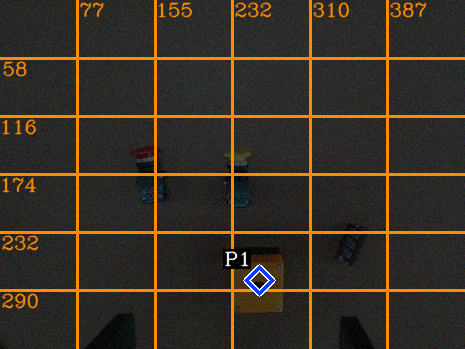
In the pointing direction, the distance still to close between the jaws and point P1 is 32.6 cm.
